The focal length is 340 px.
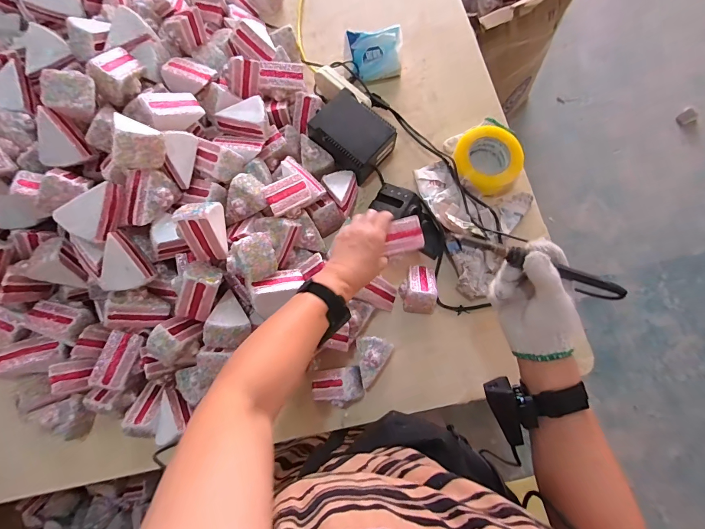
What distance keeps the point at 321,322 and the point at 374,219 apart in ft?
0.586

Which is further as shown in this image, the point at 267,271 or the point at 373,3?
the point at 373,3

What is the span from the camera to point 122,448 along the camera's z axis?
644 mm

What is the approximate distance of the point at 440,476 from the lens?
324mm

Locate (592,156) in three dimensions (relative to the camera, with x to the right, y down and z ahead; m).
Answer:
(1.109, -0.500, 1.587)

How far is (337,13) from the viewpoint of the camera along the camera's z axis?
829 millimetres

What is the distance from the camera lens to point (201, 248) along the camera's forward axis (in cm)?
52.1

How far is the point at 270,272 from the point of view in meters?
0.535

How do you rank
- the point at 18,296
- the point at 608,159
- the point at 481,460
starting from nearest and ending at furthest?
the point at 481,460 → the point at 18,296 → the point at 608,159

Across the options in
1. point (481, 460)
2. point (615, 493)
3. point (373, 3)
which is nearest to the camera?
point (615, 493)

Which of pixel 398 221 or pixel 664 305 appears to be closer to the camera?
pixel 398 221

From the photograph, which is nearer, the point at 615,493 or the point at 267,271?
the point at 615,493

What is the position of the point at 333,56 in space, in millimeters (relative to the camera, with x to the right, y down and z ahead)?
(-43, -478, 789)

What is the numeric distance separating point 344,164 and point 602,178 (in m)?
1.501

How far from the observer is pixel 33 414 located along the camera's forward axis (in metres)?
0.572

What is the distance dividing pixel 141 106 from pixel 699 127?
85.65 inches

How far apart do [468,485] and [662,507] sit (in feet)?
4.795

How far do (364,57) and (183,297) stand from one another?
0.607 meters

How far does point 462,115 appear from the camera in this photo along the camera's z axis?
776 millimetres

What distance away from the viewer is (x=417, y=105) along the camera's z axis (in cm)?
75.5

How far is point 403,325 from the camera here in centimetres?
65.2

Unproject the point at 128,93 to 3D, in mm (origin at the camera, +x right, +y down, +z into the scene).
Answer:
(-377, -289, 579)

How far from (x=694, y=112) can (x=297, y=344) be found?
211.5cm
